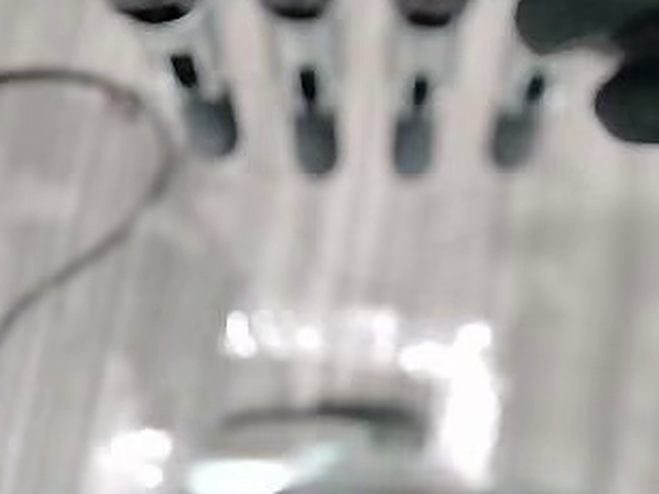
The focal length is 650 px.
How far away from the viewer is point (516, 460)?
1.991 feet

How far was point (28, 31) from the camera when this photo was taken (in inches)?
24.99

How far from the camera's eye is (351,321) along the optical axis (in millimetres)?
615

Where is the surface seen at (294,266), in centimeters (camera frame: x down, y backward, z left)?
(2.0, -61.8, 3.2)

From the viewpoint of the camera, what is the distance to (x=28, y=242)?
1.966 ft

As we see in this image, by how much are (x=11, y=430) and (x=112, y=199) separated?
0.225 metres

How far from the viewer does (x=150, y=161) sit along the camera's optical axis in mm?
622

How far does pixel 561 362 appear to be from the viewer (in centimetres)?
62.6

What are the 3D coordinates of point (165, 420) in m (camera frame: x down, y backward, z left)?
(0.159, -0.581, 0.148)

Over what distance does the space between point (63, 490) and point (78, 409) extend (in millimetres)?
71

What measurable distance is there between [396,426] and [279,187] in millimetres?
256

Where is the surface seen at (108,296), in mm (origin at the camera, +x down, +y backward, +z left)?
(47, -597, 203)

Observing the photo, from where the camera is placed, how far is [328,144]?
0.176 meters

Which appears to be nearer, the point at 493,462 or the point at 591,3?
the point at 591,3

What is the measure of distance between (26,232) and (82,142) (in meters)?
0.098

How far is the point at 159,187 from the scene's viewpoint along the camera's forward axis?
618 millimetres

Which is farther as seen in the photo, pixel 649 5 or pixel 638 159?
pixel 638 159

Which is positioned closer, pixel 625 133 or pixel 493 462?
pixel 625 133

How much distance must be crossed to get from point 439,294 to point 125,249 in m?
0.303

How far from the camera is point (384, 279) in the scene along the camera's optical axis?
625mm

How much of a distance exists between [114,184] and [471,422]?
1.340 ft
